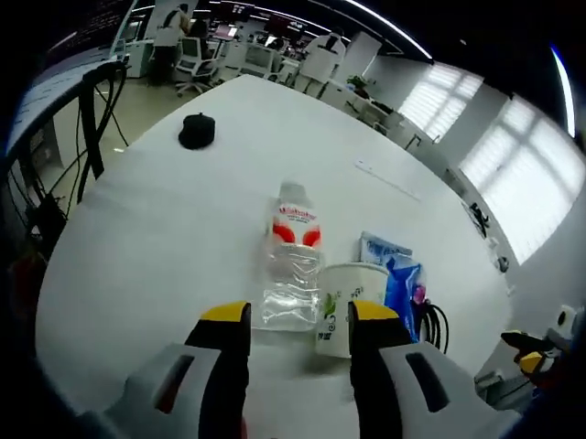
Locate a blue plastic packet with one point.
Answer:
(396, 279)

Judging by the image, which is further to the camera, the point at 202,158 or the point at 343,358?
the point at 202,158

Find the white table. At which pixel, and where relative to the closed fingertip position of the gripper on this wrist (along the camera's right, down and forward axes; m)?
(165, 229), offset (-0.140, -0.039, 0.046)

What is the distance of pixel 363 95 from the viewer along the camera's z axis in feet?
9.671

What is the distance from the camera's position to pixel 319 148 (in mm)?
438

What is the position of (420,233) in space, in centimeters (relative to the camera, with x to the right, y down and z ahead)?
(29.7, 3.7, 40.7)

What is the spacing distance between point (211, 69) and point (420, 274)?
9.919 feet

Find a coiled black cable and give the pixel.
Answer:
(432, 320)

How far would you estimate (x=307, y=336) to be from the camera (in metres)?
0.166

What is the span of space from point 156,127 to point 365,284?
1.324ft

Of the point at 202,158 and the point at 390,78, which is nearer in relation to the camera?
the point at 202,158

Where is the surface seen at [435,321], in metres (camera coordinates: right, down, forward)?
(0.215, 0.163, 0.218)

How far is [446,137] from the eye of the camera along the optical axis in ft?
8.031

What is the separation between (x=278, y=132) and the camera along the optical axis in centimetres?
40.9

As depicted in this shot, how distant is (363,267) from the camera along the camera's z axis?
15.7 centimetres

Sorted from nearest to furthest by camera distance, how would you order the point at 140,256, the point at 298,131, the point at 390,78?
the point at 140,256, the point at 298,131, the point at 390,78

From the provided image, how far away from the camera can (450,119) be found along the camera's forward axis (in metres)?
2.352

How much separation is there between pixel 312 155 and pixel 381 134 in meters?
0.781

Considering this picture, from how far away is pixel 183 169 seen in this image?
22.8 centimetres

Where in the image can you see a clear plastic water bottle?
(293,265)

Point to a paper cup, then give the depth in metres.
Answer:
(347,295), 0.148 metres

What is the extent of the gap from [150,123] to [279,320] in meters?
2.116
